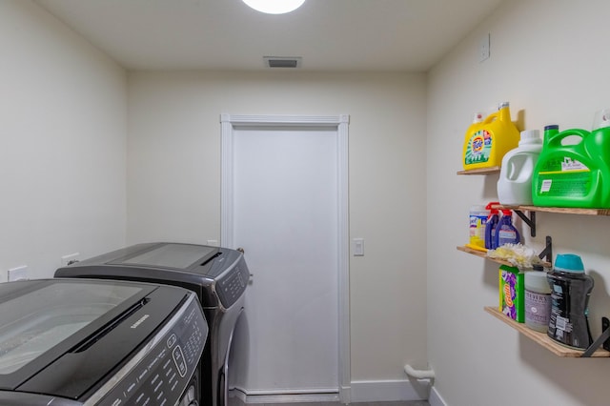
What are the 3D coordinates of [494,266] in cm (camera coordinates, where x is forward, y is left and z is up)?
(137, -91, -30)

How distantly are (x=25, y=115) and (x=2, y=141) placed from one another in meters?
0.16

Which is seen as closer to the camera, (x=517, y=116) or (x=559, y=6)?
(x=559, y=6)

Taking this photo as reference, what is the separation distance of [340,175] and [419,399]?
1.66m

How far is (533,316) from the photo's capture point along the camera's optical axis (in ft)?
3.25

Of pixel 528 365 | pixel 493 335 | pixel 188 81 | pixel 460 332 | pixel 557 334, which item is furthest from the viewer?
pixel 188 81

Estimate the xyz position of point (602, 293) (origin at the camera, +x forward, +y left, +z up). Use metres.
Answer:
(0.88, -0.93, -0.28)

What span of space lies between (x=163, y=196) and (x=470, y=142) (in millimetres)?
1886

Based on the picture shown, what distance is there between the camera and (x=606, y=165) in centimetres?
78

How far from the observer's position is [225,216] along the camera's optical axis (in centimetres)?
197

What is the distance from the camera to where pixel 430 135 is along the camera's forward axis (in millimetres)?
1967

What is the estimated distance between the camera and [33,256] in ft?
4.25

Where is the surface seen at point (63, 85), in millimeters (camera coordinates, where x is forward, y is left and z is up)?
(1442, 1224, 597)

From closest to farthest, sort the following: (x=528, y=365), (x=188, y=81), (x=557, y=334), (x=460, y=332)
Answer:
(x=557, y=334)
(x=528, y=365)
(x=460, y=332)
(x=188, y=81)

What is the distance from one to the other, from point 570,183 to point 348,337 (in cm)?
159

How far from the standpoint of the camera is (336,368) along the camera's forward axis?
6.72 feet

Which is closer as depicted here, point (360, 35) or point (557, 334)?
point (557, 334)

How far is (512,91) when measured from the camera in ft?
4.06

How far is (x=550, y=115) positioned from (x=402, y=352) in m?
1.70

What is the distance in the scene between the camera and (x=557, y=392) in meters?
1.04

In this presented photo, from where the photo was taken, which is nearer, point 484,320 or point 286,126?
point 484,320

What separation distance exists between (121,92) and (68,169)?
71 centimetres

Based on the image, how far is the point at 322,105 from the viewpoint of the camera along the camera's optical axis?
6.54 feet
